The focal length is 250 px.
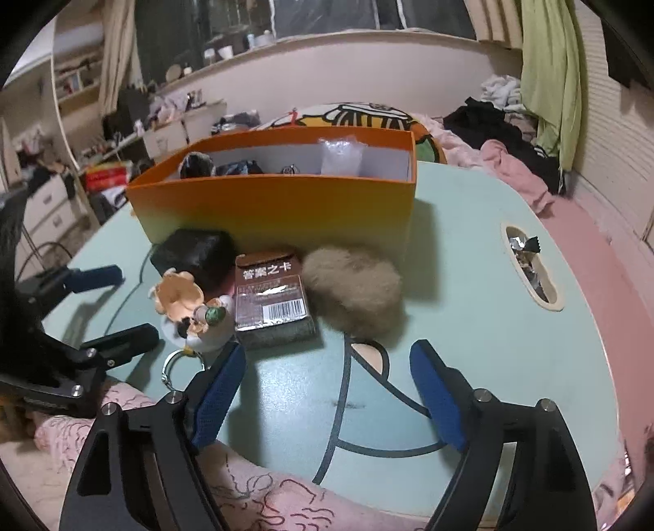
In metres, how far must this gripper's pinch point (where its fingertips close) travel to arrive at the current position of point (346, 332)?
0.012

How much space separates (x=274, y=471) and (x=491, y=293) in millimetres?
156

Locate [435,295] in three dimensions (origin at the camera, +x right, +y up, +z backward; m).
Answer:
(0.064, -0.011, -0.142)

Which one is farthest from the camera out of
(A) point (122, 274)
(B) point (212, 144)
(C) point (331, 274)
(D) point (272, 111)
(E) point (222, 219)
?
(D) point (272, 111)

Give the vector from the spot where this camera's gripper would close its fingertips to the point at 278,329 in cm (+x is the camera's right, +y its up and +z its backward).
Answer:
(-2.4, 1.2, 1.3)

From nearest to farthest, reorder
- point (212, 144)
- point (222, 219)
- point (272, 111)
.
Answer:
point (222, 219) < point (212, 144) < point (272, 111)

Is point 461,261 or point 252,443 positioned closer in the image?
point 252,443

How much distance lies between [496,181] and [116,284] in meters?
0.445

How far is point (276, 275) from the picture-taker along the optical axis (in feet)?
0.436

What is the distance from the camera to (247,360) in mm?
121

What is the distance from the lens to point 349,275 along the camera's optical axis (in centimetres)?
11.6

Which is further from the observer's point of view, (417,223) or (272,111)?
(272,111)

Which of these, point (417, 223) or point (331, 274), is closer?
point (331, 274)

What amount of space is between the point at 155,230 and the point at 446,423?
0.236 metres

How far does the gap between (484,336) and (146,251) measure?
0.905ft

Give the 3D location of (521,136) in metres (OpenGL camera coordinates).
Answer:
(0.821, 0.598, -0.710)

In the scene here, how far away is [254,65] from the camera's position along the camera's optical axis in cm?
97.2

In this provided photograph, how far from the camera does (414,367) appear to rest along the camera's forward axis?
10.4 cm

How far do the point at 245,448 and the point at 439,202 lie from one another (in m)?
0.247

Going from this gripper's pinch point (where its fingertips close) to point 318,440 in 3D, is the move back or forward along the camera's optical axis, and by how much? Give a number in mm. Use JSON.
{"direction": "back", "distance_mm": 39}

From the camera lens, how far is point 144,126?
3.701 ft

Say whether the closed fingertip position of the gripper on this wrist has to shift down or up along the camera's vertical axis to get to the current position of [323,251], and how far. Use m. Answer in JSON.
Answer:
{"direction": "up", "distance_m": 0.050}

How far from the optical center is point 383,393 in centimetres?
10.4

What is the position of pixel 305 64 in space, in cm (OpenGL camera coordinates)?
(-11.6, 111.0, -96.7)

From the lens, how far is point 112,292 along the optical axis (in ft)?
0.527

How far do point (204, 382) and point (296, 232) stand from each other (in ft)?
0.300

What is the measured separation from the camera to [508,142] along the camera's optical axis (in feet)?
2.358
